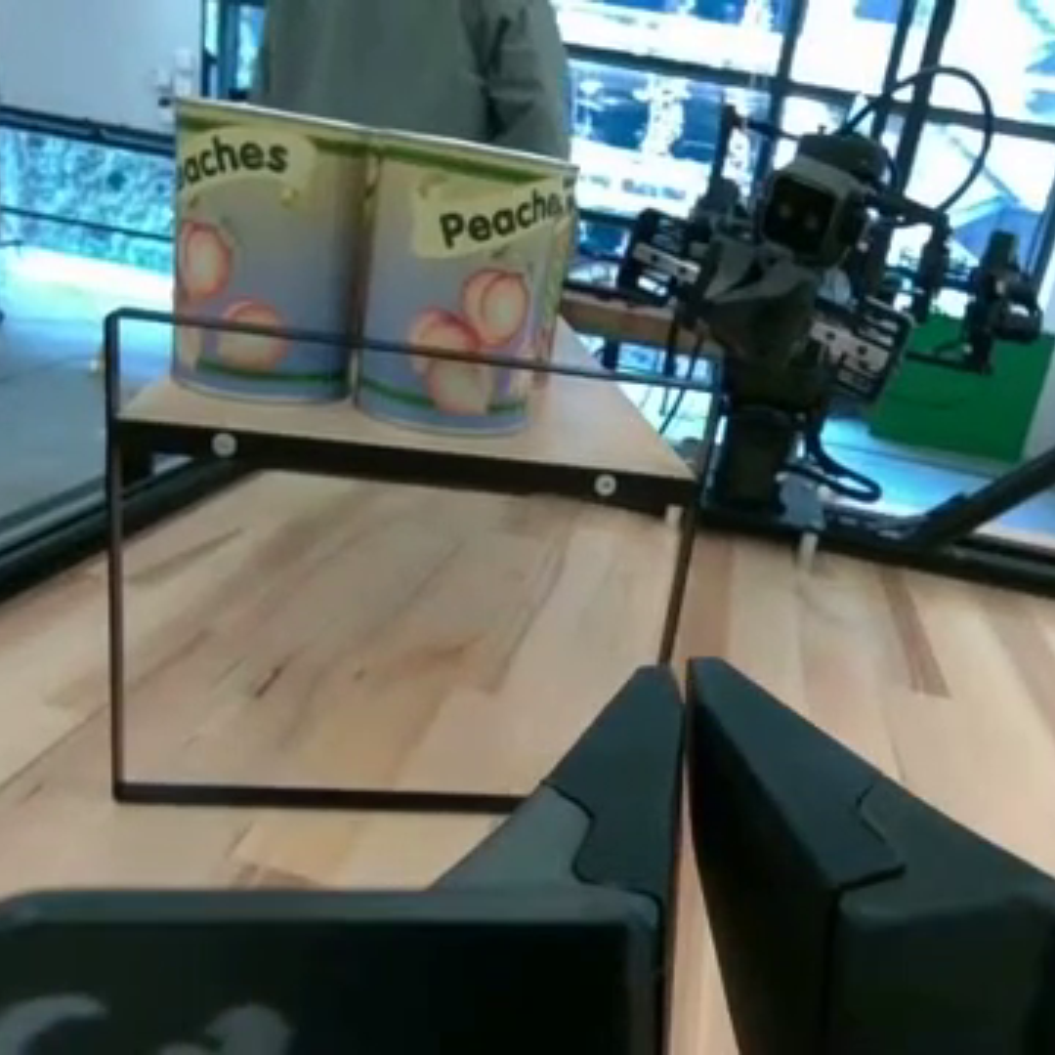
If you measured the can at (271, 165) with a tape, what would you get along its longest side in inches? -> about 4 inches
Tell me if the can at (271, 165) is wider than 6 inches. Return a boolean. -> false
